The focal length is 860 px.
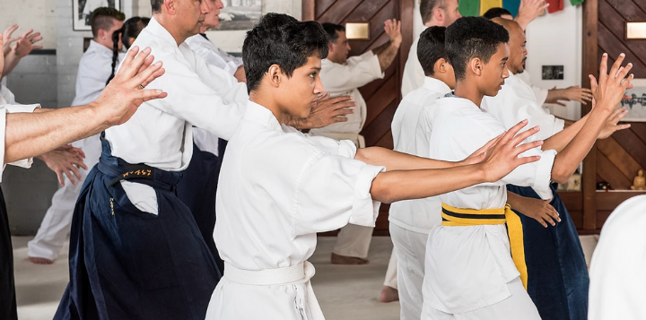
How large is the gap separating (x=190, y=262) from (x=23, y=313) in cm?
223

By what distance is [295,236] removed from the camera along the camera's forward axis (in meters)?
1.95

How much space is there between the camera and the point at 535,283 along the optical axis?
3.70 metres

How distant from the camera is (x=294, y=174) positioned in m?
1.89

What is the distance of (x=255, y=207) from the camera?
1967mm

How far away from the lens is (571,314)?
3.67 m

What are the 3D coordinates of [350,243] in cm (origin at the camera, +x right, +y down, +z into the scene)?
(20, 60, 616)

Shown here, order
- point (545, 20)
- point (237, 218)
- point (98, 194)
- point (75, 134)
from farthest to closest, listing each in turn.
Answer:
point (545, 20) → point (98, 194) → point (237, 218) → point (75, 134)

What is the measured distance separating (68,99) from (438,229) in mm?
5031

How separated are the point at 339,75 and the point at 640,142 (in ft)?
9.67

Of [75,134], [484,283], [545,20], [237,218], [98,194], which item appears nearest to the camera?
[75,134]

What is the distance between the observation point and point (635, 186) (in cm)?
715

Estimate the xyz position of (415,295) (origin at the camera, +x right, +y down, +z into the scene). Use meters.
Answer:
(0.36, 0.53, 3.33)

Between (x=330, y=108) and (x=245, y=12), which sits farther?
(x=245, y=12)

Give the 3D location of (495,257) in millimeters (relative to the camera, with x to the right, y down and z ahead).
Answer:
(521, 295, 2564)

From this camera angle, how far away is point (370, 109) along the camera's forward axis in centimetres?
734

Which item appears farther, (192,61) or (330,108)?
(192,61)

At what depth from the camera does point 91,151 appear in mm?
6195

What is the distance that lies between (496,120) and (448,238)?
1.31 ft

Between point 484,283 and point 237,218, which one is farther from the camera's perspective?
point 484,283

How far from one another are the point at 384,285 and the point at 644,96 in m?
3.44

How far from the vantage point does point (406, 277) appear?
3392mm

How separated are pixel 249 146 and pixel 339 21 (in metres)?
5.36
